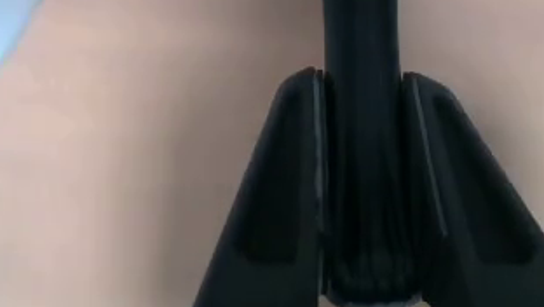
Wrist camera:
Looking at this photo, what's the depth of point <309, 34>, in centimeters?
21.5 centimetres.
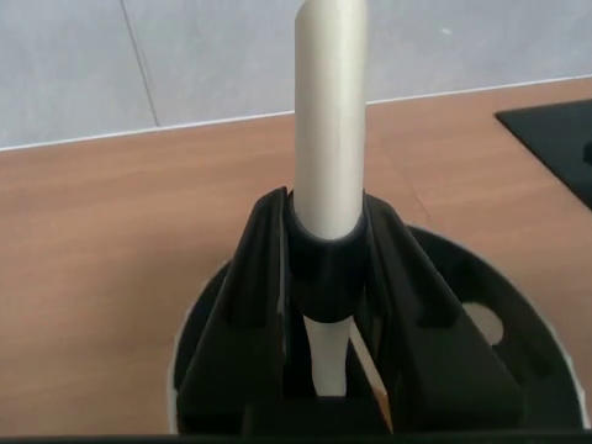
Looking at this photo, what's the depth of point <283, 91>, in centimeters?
64.2 centimetres.
